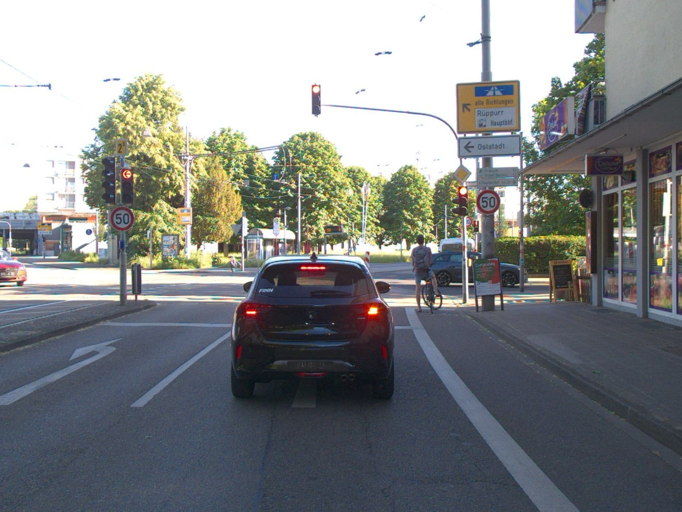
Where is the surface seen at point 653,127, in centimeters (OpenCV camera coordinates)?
(508, -200, 1154)

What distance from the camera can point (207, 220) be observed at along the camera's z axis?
6205 cm

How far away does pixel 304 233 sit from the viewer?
75618mm

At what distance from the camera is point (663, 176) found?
13046 mm

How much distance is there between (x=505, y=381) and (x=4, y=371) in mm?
6126

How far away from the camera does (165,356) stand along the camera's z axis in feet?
33.0

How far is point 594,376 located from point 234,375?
13.7 ft

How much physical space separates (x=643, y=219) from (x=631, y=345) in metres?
4.60

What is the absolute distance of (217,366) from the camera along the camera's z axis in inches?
370

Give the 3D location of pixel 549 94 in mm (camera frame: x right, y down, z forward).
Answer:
(6616, -4875, 22551)

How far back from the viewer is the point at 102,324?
14049 mm

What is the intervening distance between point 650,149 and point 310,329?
9.58 metres

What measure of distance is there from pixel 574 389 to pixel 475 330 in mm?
5513

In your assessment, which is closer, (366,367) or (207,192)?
(366,367)

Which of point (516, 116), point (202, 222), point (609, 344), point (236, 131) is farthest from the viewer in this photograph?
point (236, 131)

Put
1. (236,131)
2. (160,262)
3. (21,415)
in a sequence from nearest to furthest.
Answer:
(21,415) → (160,262) → (236,131)

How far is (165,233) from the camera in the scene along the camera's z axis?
197 feet

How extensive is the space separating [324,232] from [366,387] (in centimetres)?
6945

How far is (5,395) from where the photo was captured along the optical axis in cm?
733

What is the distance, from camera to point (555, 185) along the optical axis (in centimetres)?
4054

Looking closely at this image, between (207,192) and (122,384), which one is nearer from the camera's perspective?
(122,384)

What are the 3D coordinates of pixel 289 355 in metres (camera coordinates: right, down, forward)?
(-0.49, 0.91, 6.79)

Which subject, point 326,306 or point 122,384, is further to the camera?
point 122,384
